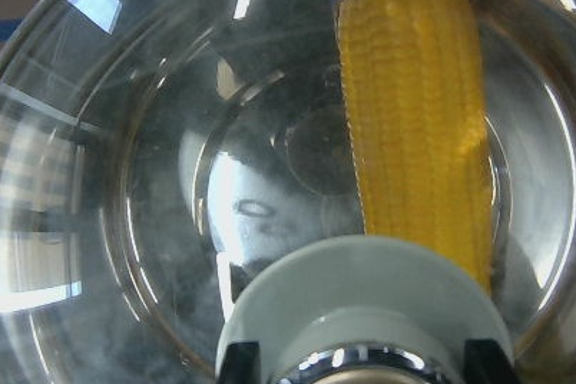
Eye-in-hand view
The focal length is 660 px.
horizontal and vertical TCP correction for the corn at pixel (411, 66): right: 0.8 inches, up: 2.9 inches
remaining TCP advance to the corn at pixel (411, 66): 2.6 inches
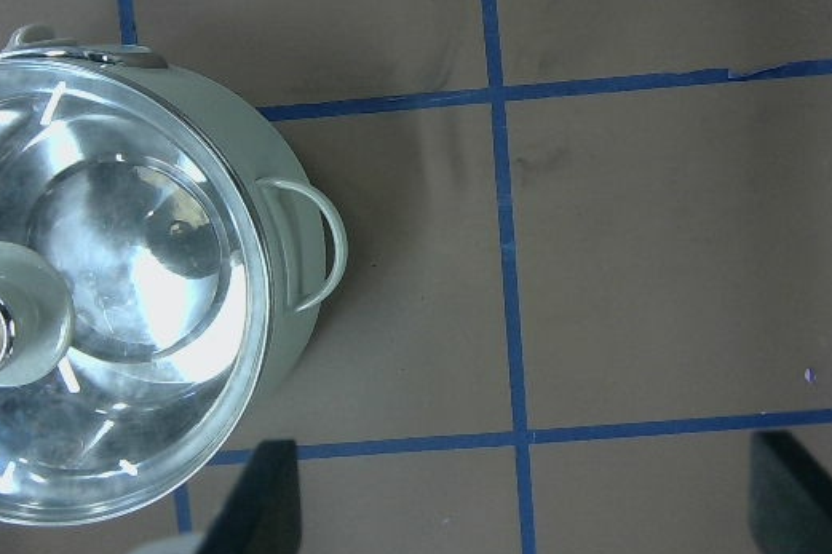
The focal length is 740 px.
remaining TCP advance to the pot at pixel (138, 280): 11.9 inches
